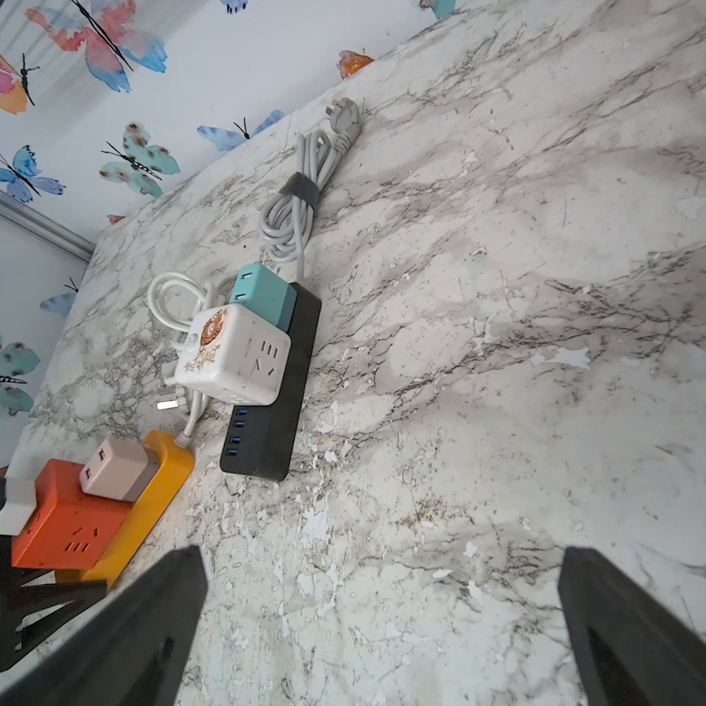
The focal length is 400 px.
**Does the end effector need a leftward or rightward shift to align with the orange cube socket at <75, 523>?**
left

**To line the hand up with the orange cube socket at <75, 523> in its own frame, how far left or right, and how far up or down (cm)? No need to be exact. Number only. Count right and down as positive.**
-25, 18

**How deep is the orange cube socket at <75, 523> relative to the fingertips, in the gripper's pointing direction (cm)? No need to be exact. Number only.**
17

